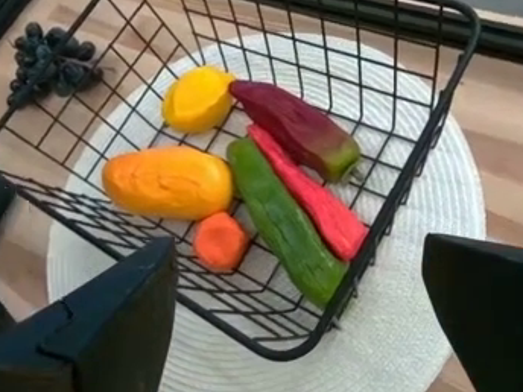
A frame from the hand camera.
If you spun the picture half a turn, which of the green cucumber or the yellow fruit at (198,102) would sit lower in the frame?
The yellow fruit.

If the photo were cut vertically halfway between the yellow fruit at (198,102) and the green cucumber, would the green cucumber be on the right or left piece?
Right.

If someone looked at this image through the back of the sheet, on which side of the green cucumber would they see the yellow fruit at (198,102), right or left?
Right.

